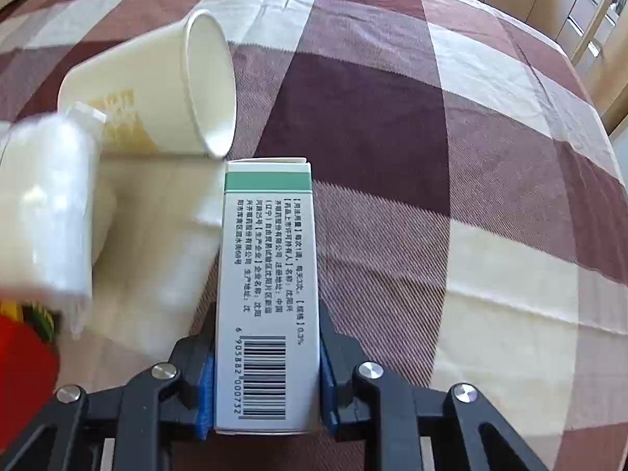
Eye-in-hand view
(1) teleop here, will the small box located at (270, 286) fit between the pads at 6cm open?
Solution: yes
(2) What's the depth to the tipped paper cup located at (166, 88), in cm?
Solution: 11.6cm
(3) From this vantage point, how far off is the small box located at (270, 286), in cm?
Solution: 9.4cm
